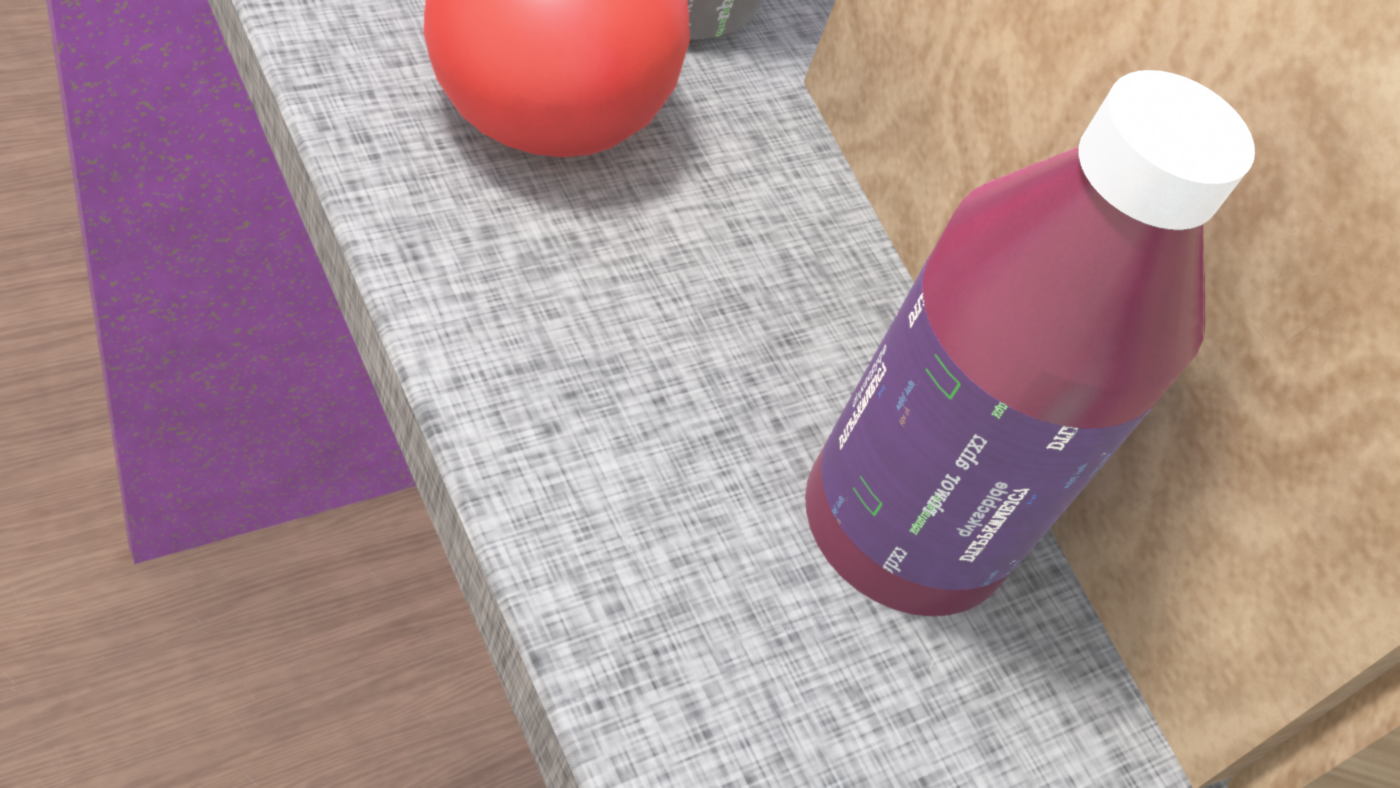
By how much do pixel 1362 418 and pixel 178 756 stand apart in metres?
1.136

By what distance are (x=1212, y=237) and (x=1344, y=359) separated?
0.044 meters

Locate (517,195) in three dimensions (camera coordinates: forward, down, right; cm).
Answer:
(42.7, -5.9, -5.4)

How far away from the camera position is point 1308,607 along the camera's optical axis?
1.049 feet

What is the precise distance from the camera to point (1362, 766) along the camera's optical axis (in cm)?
31.9

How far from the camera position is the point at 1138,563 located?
1.214 ft

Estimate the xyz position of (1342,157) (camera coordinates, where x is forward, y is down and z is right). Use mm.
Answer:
(292, -48, 130)

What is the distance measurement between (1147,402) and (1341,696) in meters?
0.086

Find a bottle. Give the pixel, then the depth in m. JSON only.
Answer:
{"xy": [1027, 351], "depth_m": 0.294}

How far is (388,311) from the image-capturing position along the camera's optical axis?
0.391 m

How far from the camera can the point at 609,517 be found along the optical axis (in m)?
0.370

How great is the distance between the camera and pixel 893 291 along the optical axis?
1.447ft

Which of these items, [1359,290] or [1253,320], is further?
[1253,320]

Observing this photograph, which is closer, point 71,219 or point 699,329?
point 699,329

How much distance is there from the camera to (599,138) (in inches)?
16.21

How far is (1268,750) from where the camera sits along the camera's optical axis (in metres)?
0.354

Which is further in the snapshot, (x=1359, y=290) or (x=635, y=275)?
(x=635, y=275)

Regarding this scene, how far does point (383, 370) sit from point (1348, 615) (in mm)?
247
